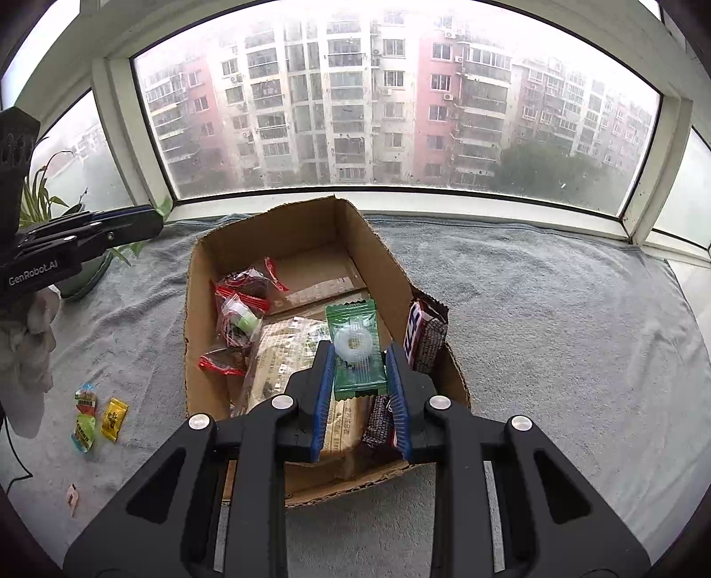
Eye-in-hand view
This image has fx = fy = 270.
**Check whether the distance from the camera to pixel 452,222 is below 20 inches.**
yes

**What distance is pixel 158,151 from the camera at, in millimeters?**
Roughly 319 millimeters.

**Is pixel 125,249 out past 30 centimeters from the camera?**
yes

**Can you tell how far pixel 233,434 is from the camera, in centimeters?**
6.5 centimeters from the camera.

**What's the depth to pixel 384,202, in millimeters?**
Roughly 360 millimeters.

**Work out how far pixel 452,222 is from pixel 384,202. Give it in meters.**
Estimated: 0.095 meters.

